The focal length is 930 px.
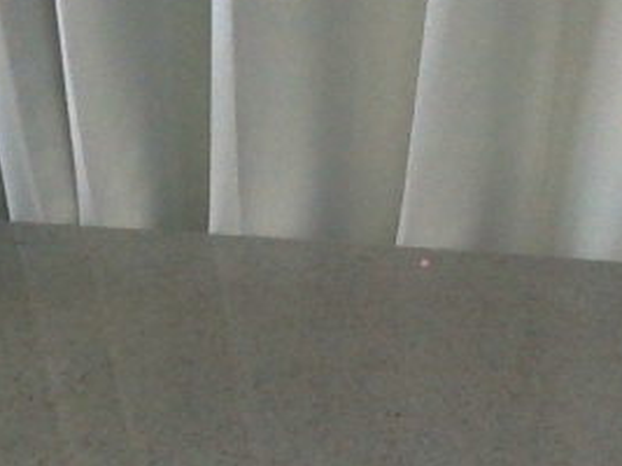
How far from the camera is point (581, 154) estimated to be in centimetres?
70.4

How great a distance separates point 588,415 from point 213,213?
365 millimetres

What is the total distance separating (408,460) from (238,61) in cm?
32.8

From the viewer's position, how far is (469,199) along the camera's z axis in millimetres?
724

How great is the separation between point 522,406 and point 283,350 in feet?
0.545

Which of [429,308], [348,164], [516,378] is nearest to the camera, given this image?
[516,378]

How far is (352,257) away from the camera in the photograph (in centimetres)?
76.0

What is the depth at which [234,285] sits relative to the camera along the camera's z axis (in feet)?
2.350

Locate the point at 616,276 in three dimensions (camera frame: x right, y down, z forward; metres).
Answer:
(0.239, 0.033, 0.716)

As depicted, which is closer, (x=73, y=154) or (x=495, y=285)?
(x=495, y=285)

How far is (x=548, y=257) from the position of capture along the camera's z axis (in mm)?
750

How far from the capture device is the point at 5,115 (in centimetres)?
76.2

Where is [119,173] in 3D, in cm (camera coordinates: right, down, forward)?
(-15.2, -4.5, 77.6)

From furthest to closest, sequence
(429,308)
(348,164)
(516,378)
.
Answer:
(348,164) → (429,308) → (516,378)

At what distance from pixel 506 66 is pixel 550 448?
0.297 metres

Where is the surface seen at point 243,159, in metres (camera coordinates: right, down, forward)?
(-0.051, -0.054, 0.737)

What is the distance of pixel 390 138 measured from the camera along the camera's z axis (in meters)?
0.734

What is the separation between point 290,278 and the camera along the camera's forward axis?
28.65 inches

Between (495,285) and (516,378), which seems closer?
(516,378)

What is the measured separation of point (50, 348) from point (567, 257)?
0.402m

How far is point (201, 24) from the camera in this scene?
2.385 feet

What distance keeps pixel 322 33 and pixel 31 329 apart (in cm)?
29.5

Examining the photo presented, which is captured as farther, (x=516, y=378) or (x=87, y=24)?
(x=87, y=24)
